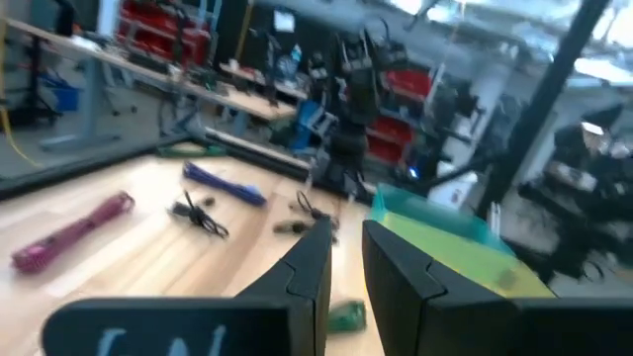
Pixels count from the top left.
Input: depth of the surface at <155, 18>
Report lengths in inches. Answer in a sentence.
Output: The range from the camera to the surface at <155, 18> is 156.1 in.
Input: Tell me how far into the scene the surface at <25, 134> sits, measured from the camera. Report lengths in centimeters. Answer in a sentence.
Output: The surface at <25, 134> has a depth from the camera of 250.3 cm.
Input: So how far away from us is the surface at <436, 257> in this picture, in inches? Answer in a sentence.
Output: From the lens, the surface at <436, 257> is about 22.5 in away.
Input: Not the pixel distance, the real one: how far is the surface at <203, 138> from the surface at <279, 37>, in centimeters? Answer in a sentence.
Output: The distance separating the surface at <203, 138> and the surface at <279, 37> is roughly 416.6 cm.
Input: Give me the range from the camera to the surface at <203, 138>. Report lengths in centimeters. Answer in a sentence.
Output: From the lens, the surface at <203, 138> is about 78.4 cm away.
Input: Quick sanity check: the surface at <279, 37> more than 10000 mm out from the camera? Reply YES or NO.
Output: NO.
